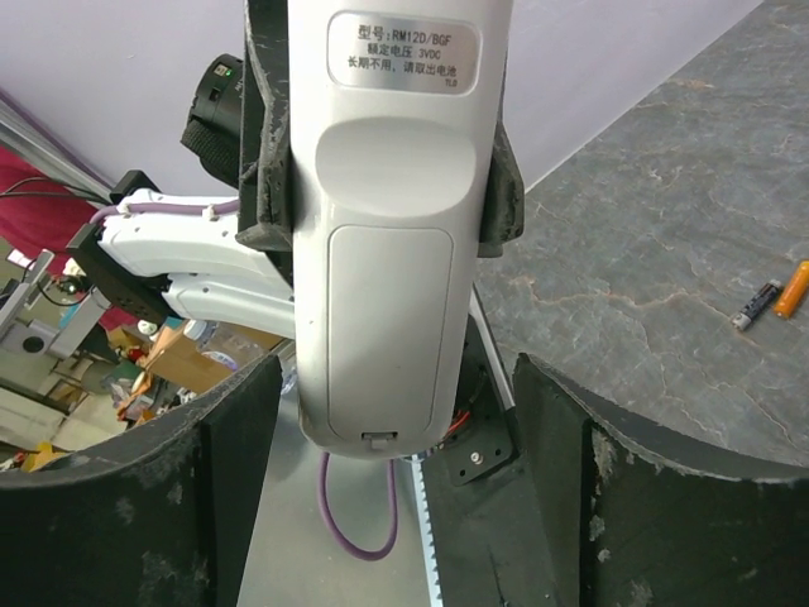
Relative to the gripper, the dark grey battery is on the right.
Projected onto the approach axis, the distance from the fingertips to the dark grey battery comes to 14.2 cm.
